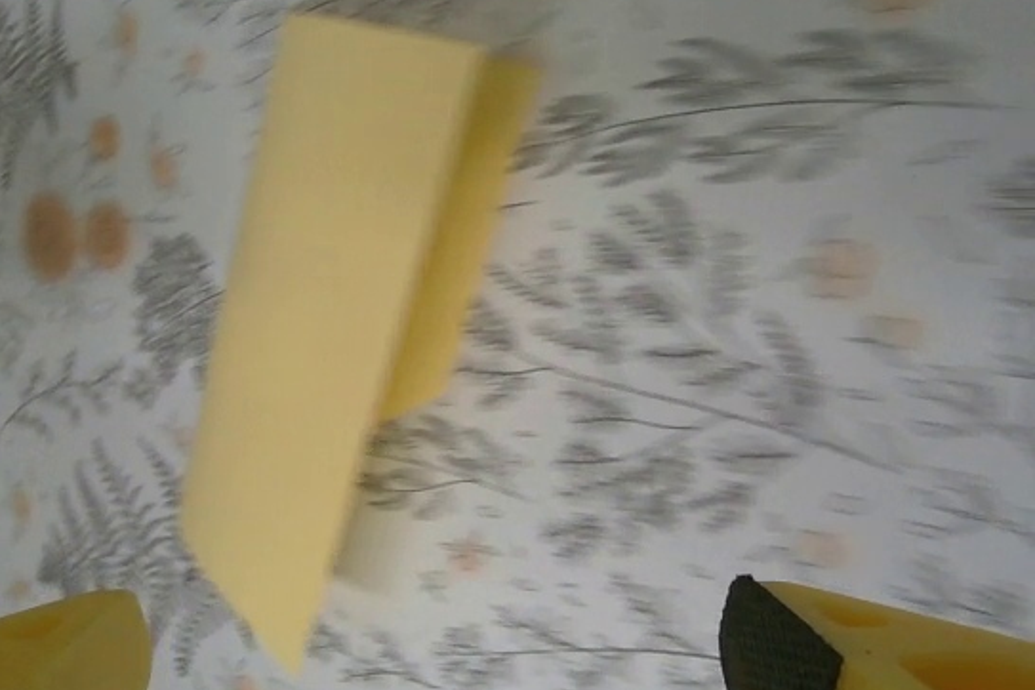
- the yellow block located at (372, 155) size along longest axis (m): 0.189
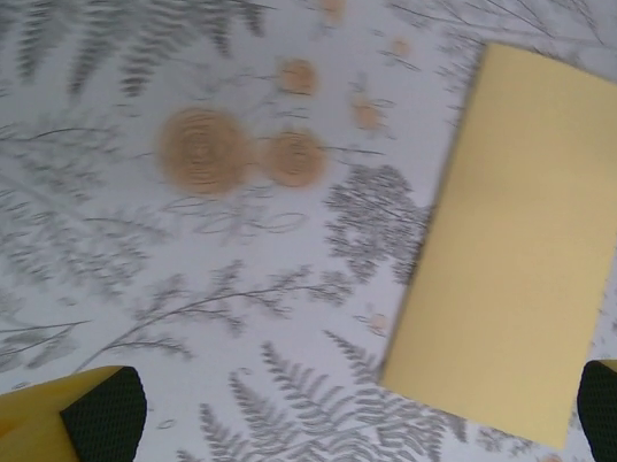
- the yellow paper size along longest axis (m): 0.208
